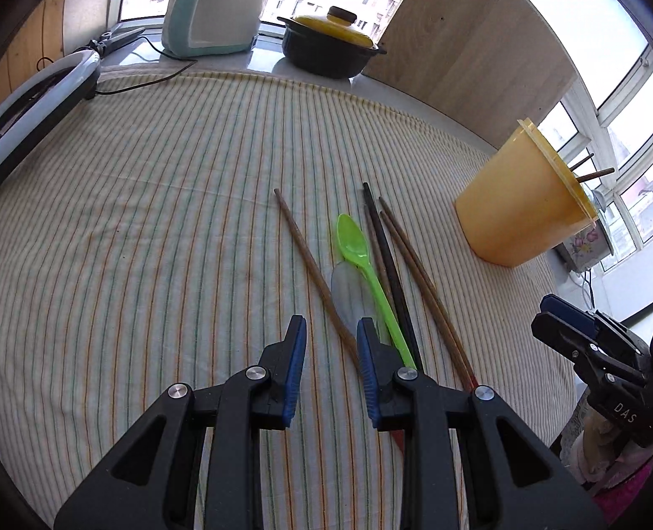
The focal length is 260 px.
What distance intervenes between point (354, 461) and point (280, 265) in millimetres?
130

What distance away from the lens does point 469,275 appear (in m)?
0.230

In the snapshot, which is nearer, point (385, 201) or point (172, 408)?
point (172, 408)

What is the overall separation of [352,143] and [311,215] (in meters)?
0.122

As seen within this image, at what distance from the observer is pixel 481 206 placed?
0.232m

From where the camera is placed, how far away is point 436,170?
0.304m

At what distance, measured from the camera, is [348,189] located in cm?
21.6

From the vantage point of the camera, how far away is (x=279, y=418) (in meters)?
0.066

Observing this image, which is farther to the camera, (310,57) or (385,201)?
(310,57)

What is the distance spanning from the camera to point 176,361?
4.34 inches

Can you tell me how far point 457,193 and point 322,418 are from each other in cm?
30.1

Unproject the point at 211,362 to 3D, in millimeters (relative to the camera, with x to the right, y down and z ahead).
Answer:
(-60, 51, 118)

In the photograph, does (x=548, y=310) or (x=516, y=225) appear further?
(x=516, y=225)

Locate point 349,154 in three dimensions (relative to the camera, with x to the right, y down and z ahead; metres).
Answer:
(0.022, -0.111, 0.241)

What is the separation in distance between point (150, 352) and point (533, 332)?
0.740ft

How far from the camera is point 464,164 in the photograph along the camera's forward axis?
0.366m

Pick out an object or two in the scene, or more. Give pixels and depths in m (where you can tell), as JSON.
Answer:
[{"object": "green spoon", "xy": [362, 262], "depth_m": 0.174}, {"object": "clear spoon", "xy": [348, 295]}, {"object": "brown chopstick", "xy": [312, 271], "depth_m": 0.164}, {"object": "striped cloth", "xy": [161, 229], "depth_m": 0.137}, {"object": "black chopstick", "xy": [388, 262], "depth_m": 0.189}]

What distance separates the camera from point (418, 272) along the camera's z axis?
0.647ft
